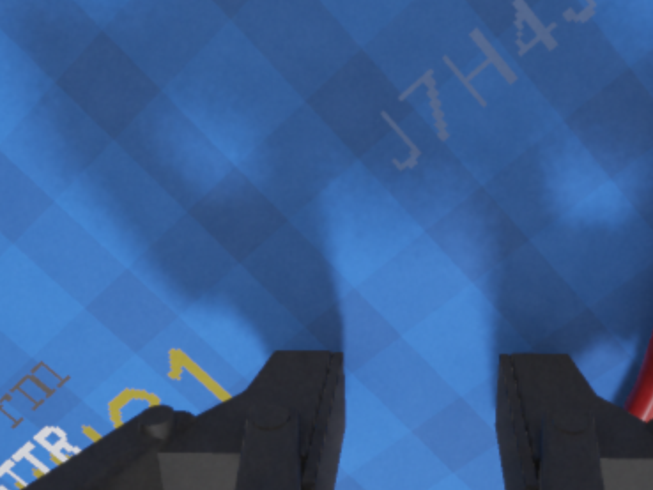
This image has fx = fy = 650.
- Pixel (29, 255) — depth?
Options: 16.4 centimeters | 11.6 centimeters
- 11.6 centimeters
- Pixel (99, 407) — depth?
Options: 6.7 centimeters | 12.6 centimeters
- 12.6 centimeters
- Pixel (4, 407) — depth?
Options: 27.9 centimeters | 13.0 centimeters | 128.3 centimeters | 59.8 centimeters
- 13.0 centimeters
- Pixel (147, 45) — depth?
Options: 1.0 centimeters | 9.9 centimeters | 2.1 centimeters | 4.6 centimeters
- 9.9 centimeters
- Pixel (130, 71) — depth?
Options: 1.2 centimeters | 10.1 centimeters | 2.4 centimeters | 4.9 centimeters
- 10.1 centimeters
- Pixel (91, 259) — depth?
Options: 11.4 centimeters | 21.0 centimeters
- 11.4 centimeters
